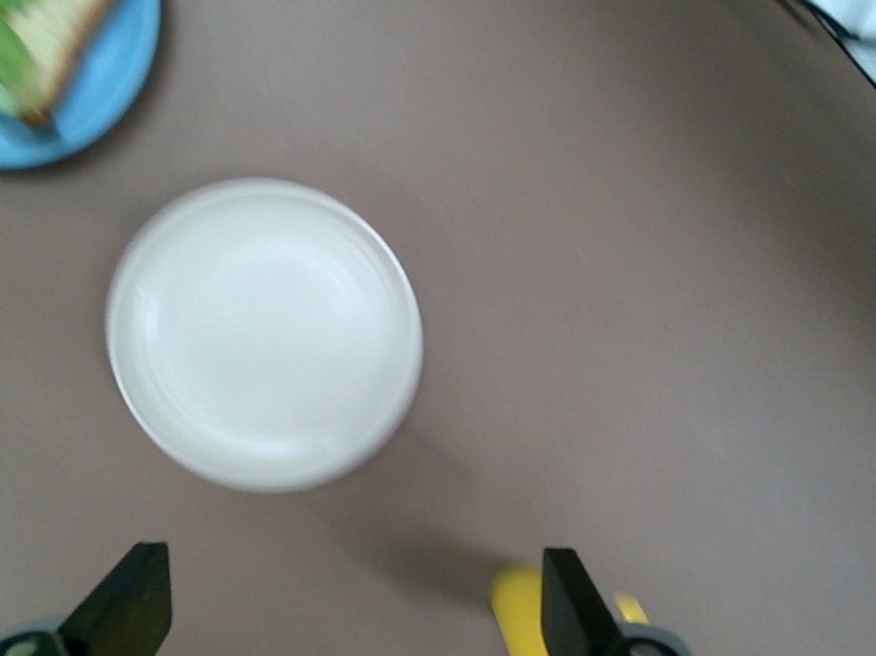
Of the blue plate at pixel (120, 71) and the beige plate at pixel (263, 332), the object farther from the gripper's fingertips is the blue plate.
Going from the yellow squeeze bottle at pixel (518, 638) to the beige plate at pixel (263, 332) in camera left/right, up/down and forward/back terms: 17.2 centimeters to the left, 20.9 centimeters up and 0.4 centimeters back.
